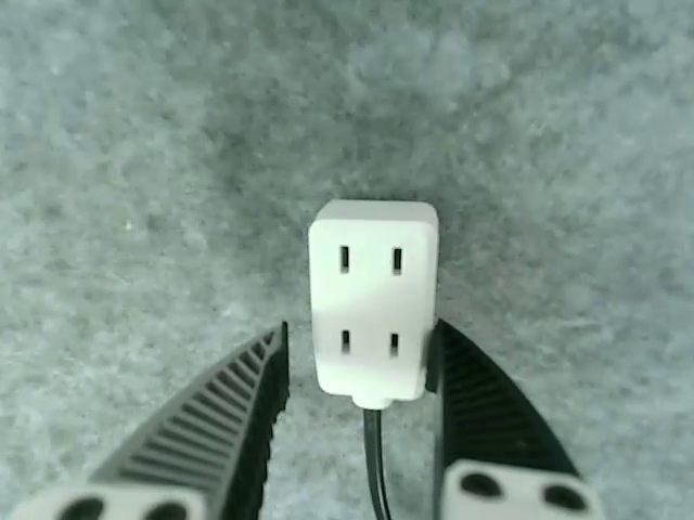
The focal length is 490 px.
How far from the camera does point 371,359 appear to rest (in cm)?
11.7

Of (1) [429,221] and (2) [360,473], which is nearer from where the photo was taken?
(1) [429,221]

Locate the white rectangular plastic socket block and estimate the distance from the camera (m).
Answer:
(373, 299), 0.110 m

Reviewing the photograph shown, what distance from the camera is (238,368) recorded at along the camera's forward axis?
10.6cm

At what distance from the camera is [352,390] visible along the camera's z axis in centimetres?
12.3

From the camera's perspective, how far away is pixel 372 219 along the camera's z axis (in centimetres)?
10.5

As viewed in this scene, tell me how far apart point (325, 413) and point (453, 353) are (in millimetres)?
56

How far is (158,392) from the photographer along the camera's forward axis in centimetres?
15.4

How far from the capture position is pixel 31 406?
0.158 m

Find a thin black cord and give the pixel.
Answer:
(375, 466)

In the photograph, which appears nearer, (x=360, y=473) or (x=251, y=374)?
(x=251, y=374)

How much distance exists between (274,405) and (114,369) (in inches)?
2.68

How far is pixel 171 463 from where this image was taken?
0.266 feet

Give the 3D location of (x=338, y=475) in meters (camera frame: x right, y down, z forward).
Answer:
(0.001, 0.072, 0.162)

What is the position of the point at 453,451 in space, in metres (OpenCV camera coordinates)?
(0.019, 0.032, 0.083)

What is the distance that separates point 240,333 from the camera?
0.146m

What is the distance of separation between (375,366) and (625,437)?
9.4 cm

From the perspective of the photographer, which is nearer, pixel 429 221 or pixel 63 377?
pixel 429 221
